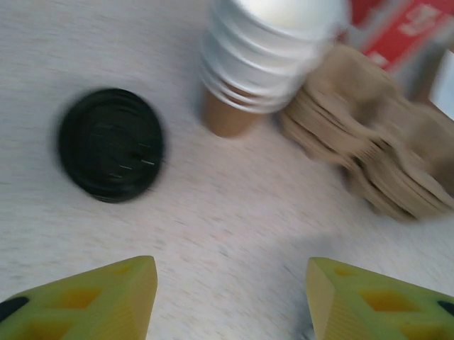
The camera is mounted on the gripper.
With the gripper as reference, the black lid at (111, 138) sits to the left.
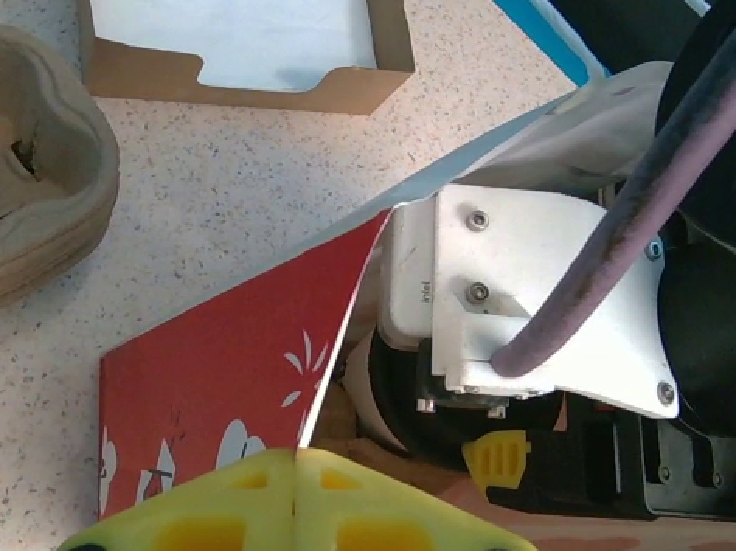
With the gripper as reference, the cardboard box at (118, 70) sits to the left.
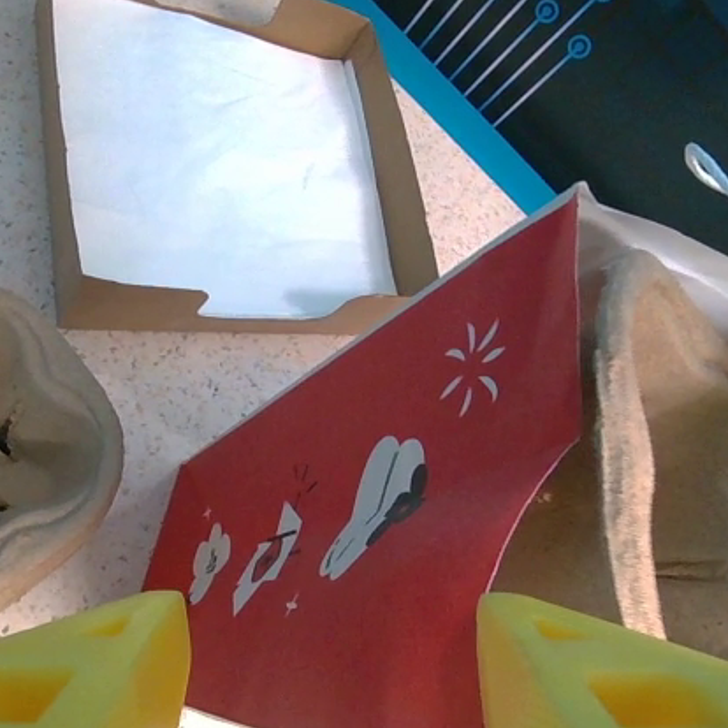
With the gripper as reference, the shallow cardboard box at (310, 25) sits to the left.
